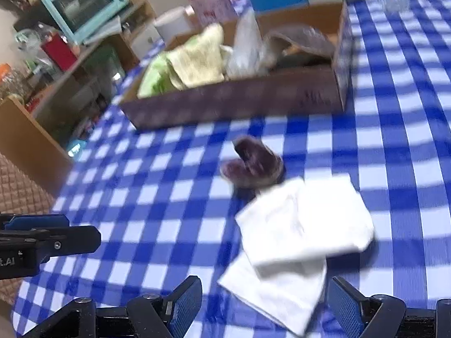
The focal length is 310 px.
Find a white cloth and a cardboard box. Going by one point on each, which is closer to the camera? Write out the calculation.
White cloth: pixel (299, 223), depth ≈ 24.1 cm
Cardboard box: pixel (315, 89), depth ≈ 32.7 cm
Compare the depths: 24.1 < 32.7
Closer: white cloth
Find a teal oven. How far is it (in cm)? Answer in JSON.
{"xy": [85, 0], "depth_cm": 94.5}
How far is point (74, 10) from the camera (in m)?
0.903
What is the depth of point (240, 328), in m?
0.248
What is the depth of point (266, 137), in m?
0.365
